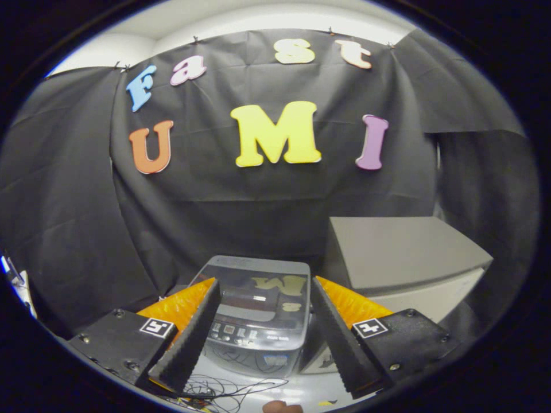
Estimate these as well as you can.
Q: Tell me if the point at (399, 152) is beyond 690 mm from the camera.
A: no
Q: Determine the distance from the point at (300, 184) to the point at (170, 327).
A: 492 mm
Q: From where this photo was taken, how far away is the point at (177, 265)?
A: 744 mm
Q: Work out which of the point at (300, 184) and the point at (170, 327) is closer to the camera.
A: the point at (170, 327)
